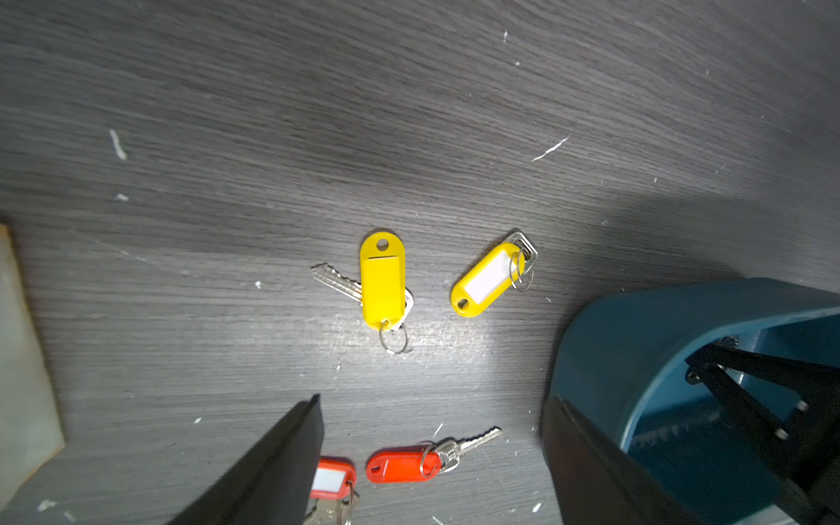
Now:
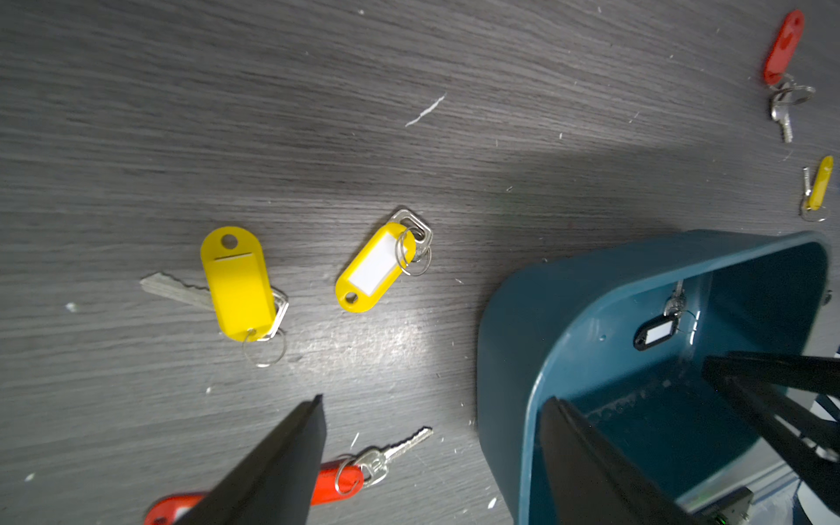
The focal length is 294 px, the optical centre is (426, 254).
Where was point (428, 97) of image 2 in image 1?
[554, 138]
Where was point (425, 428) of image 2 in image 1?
[496, 428]
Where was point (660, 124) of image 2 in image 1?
[742, 177]
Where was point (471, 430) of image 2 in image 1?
[533, 436]
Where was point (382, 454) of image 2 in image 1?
[458, 446]
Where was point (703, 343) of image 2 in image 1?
[752, 384]
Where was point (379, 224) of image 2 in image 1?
[496, 242]
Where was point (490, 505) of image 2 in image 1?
[534, 509]
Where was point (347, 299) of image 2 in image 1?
[459, 304]
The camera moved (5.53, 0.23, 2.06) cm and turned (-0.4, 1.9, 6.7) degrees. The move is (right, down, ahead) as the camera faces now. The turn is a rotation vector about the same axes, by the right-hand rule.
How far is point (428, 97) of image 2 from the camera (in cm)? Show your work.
In image 1: (554, 138)
Lens distortion: small, but non-square pixels can throw off triangulation
Estimated depth ≈ 13.8 cm
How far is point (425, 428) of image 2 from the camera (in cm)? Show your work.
In image 1: (496, 428)
Lens distortion: small, but non-square pixels can throw off triangulation
Estimated depth ≈ 18.6 cm
